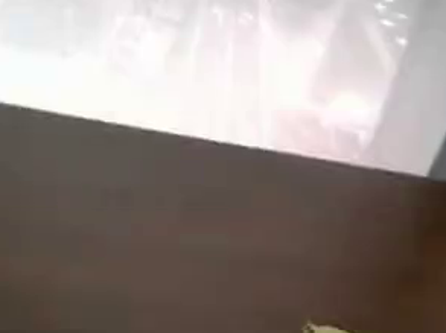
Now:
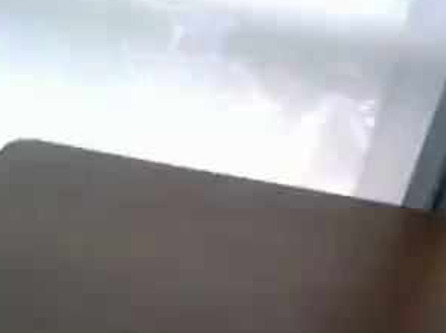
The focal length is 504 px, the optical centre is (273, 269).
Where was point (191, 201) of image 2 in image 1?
[176, 190]
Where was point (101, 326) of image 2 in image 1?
out of view
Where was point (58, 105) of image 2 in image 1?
[16, 44]
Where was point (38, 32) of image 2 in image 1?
out of view
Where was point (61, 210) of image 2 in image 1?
[4, 214]
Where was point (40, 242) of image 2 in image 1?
out of view
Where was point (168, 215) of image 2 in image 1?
[146, 214]
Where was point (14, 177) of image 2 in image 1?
out of view
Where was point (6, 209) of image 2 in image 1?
out of view
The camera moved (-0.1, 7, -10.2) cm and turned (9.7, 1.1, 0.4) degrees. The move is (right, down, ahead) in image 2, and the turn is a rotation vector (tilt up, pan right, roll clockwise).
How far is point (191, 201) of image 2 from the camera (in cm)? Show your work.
Same point in image 1: (176, 190)
Lens distortion: small
Corrected for the turn = (176, 190) rotated by (-9.7, -1.1, -0.4) degrees = (167, 277)
Shift in y = 277 − 201 = 76 px
Pixels from centre = 277 − 269 = 8 px
Depth = (focal length × move down − pixels from centre × move ahead) ÷ shift = (504 × 7 − 8 × (-10.2)) ÷ 76 = (3528 − (-81.6)) ÷ 76 = 3609.6 ÷ 76 = 47.5 cm
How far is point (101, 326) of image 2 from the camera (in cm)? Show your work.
Same point in image 1: out of view, so can't triangulate
Depth ≈ 31.4 cm
